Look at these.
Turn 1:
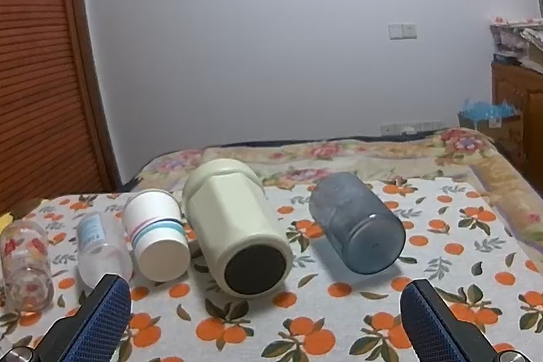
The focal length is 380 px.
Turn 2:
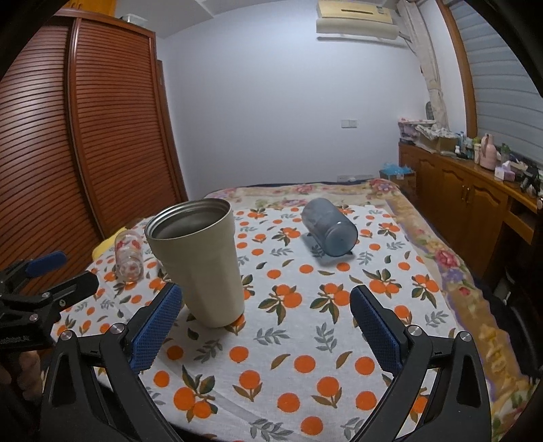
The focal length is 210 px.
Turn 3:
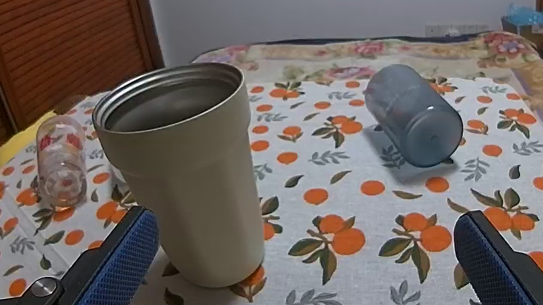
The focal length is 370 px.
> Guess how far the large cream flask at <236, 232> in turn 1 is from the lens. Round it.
30 centimeters.
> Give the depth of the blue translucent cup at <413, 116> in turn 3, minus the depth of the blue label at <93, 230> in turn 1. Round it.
-5 centimeters.
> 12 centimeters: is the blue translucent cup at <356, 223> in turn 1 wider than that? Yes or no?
No.
